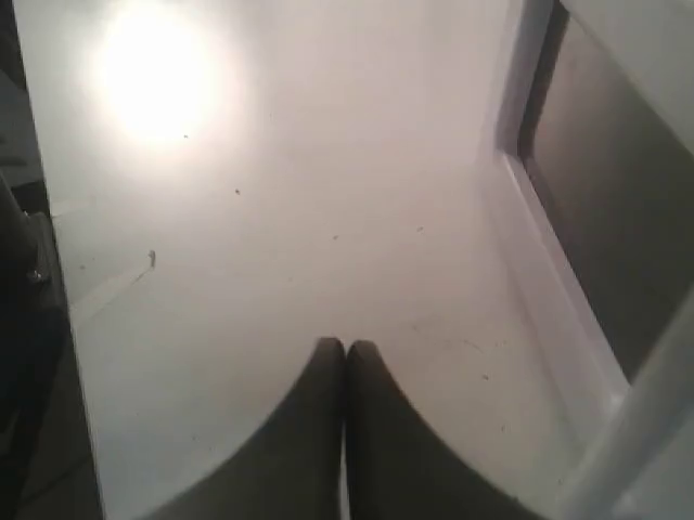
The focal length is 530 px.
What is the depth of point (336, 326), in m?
0.404
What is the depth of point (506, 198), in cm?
50.2
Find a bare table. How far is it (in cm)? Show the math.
Pixel: (271, 217)
Edge pixels: (60, 260), (560, 252)
Apparent size = sqrt((560 - 60)^2 + (260 - 252)^2) = 500 px
True size ≈ 42.8 cm
Distance = focal length * true size / apparent size = 530 * 42.8 / 500 = 45.4 cm
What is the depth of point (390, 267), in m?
0.449
